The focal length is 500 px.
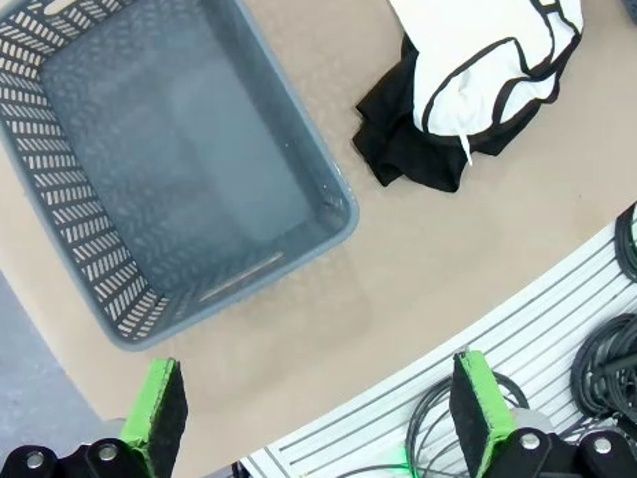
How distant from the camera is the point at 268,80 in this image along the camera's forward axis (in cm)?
43.9

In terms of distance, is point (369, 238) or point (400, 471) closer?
point (369, 238)

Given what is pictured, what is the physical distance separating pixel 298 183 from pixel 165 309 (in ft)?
0.577

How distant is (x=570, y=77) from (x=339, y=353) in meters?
0.401

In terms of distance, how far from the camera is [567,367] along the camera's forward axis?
709mm

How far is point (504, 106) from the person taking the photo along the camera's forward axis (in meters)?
0.414

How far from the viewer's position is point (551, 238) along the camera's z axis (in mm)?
519

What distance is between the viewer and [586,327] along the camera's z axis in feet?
2.304

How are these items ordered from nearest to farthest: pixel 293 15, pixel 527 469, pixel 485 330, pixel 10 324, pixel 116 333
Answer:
pixel 527 469 → pixel 116 333 → pixel 293 15 → pixel 485 330 → pixel 10 324

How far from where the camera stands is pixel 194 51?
0.454 meters

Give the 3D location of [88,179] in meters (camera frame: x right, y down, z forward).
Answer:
(-0.232, -0.058, 0.463)

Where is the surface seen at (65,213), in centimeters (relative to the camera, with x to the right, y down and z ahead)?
(-21.5, -1.9, 38.5)

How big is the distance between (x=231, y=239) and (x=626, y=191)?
0.463m

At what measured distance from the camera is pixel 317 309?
0.508m

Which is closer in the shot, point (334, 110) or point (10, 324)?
point (334, 110)

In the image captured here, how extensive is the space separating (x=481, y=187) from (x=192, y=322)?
32.0cm

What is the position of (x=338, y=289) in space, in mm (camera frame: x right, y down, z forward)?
(20, 51, 506)

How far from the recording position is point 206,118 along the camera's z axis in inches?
18.31

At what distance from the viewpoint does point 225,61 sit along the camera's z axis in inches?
18.04

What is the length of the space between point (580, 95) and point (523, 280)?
221 millimetres

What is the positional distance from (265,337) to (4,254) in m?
0.302

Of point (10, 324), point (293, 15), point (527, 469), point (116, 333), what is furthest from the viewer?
point (10, 324)
